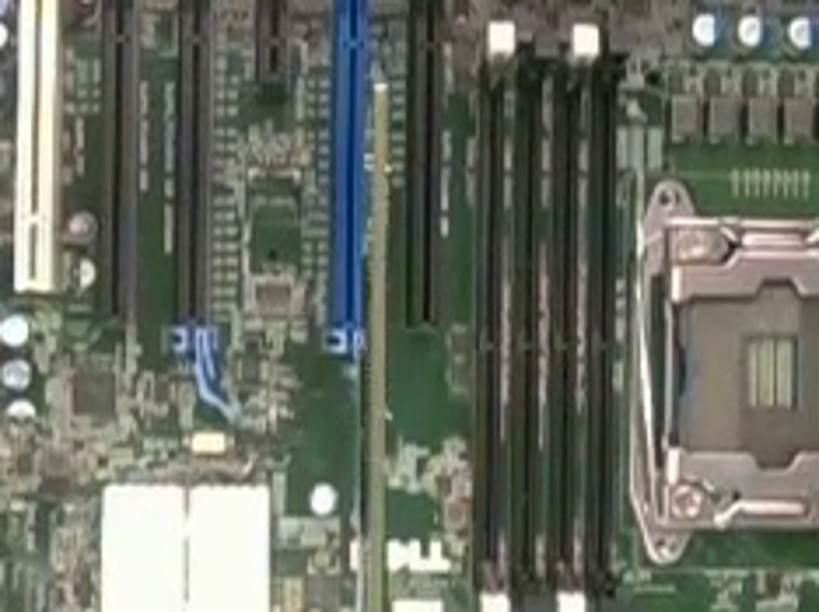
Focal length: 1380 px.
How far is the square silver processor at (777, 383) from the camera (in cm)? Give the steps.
True size ≈ 8.3 cm
Edge pixels: (775, 528), (780, 220)
Size in pixels = √((780 - 775)² + (528 - 220)²) = 308 px
Depth = focal length · true size / size in pixels = 1380 · 8.3 / 308 = 37.2 cm
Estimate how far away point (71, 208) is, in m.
0.37
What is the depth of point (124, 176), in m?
0.37
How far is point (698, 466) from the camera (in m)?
0.37
